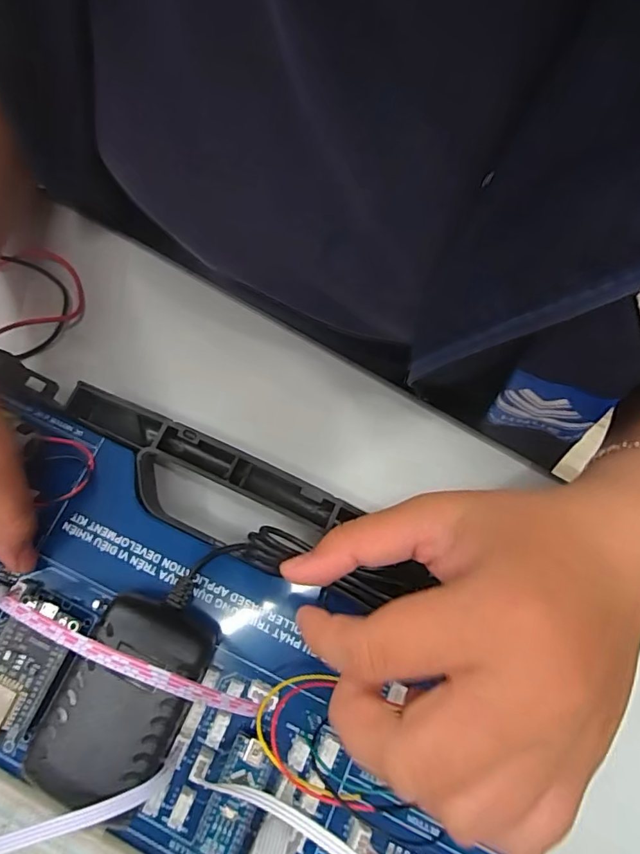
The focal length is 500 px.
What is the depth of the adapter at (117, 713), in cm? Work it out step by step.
Endpoints: (176, 605), (66, 807)
Actual size ≈ 9.5 cm
Size in the image = √((176 - 66)² + (807 - 605)²) = 230 px
Distance = focal length × actual size / size in the image = 500 × 9.5 / 230 = 20.7 cm
